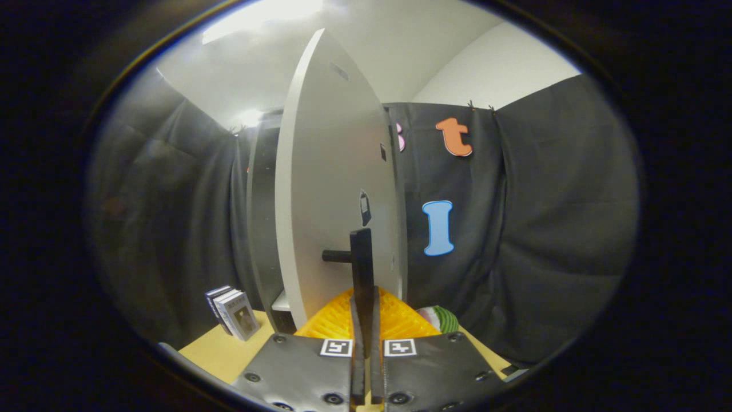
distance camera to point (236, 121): 940 mm
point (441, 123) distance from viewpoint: 859 mm
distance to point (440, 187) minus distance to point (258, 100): -246 mm
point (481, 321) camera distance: 844 mm
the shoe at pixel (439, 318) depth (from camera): 530 mm
